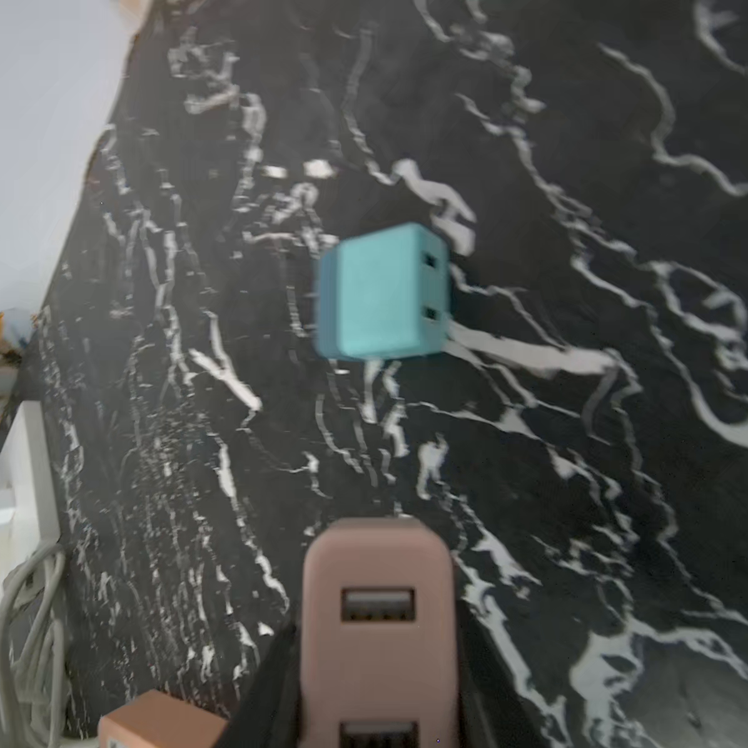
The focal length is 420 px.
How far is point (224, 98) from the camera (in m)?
0.271
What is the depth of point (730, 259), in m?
0.113
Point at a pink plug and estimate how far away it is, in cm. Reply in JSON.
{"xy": [378, 631], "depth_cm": 7.2}
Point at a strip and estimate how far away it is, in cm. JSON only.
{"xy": [160, 720], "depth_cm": 24.2}
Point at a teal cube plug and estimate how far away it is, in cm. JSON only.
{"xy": [385, 293], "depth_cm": 14.9}
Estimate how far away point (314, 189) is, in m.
0.214
